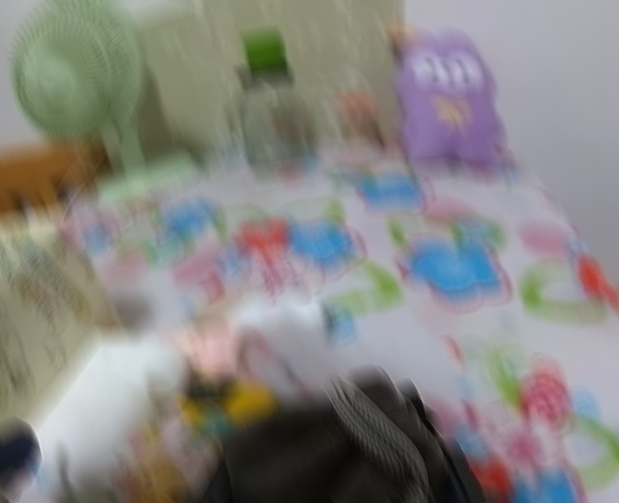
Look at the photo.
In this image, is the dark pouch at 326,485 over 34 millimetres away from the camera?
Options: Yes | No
Yes
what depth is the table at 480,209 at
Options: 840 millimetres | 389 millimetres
389 millimetres
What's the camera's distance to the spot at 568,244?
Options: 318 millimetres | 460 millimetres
318 millimetres
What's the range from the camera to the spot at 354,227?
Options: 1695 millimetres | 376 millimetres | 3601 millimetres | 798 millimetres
376 millimetres
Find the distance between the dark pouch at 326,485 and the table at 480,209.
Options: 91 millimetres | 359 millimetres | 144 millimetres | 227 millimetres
359 millimetres
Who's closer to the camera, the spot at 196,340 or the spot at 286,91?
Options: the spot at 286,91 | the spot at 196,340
the spot at 196,340
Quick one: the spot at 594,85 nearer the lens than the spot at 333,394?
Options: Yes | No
No
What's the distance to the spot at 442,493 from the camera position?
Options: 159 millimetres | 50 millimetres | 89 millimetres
89 millimetres
